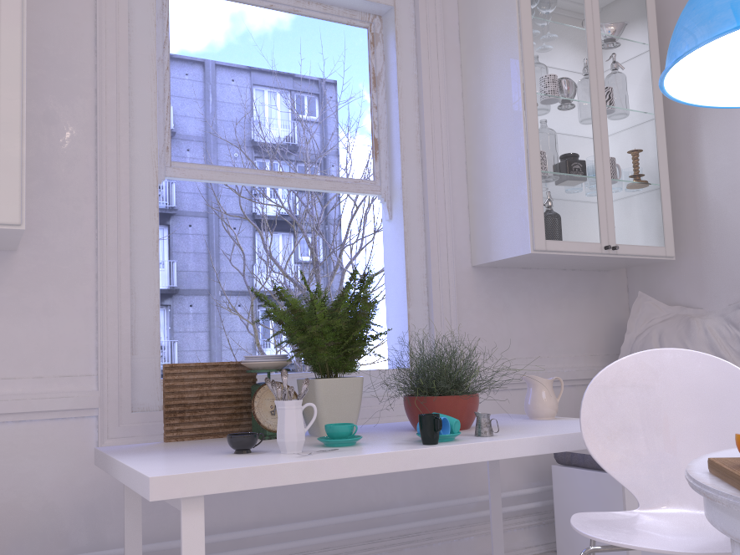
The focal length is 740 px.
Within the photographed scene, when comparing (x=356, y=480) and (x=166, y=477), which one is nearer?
(x=166, y=477)

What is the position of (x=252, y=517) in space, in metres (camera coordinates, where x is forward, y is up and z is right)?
(2.63, -0.86, -0.42)

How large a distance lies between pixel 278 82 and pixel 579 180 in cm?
130

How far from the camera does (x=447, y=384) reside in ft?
7.65

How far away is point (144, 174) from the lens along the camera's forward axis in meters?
2.63

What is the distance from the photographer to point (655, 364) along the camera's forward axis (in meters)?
1.91

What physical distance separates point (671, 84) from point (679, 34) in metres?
0.19

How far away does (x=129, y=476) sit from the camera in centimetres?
169

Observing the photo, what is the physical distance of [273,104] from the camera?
9.94 feet

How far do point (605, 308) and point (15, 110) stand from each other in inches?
106

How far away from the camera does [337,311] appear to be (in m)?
2.18

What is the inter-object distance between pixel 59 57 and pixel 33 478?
1389mm

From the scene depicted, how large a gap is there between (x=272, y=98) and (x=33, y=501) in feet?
5.70

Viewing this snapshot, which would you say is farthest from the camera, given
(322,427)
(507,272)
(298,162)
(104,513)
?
(507,272)

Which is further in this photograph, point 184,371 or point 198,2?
point 198,2

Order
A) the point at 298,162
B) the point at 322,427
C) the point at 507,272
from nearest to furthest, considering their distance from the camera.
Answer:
1. the point at 322,427
2. the point at 298,162
3. the point at 507,272

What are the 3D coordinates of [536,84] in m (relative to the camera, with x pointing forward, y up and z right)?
(3.00, 0.78, 0.67)

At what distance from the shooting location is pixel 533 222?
9.54ft

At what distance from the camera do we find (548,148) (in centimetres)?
299

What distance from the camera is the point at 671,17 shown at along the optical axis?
349 cm

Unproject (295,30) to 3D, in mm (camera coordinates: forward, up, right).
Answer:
(3122, 1034, -312)

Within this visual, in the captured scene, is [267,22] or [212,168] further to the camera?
[267,22]

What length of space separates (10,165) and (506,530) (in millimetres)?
2364
